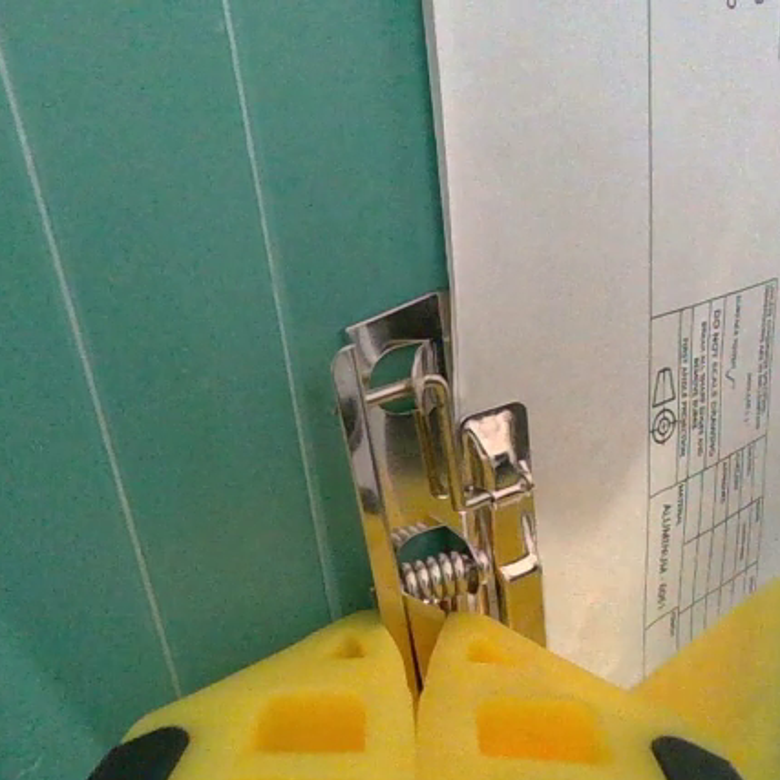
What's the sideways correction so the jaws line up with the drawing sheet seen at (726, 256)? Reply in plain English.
The off-center distance of the drawing sheet seen at (726, 256) from the gripper centerline is 4.6 cm right.

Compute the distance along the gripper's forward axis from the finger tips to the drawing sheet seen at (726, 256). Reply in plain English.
To be level with the drawing sheet seen at (726, 256), the gripper must still advance 4.0 cm.

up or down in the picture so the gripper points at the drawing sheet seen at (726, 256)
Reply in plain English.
Pointing the TCP at the drawing sheet seen at (726, 256) means moving it in the image up.

